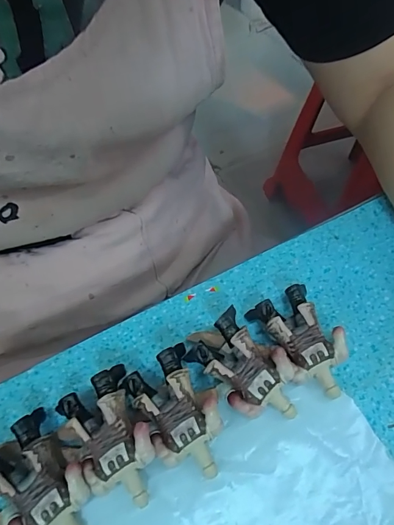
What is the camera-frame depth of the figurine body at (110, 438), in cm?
18.8
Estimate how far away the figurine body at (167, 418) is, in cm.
19.4
